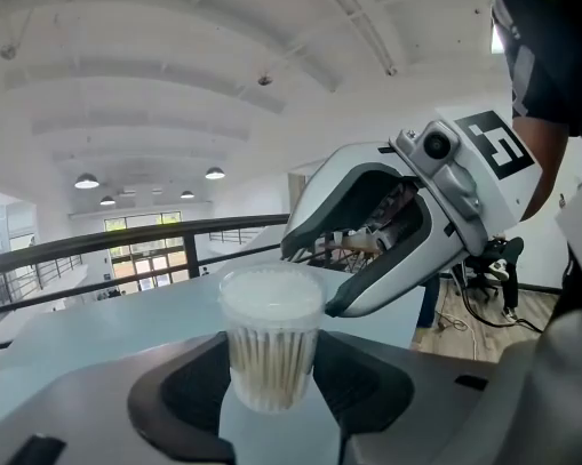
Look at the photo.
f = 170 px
- whats closer to the camera pixel (221, 111) or pixel (148, 274)
- The closer one is pixel (148, 274).
- What's the camera's distance to pixel (343, 243)?
- Its depth is about 5.1 feet.
- Pixel (221, 111) from pixel (343, 243), distance?
- Estimated: 13.6 feet.
- In this image, which is closer: pixel (138, 251) or pixel (345, 109)?
- Should be pixel (345, 109).
- Can you measure pixel (376, 278) to pixel (196, 232)?
- My estimate is 3.1 feet.
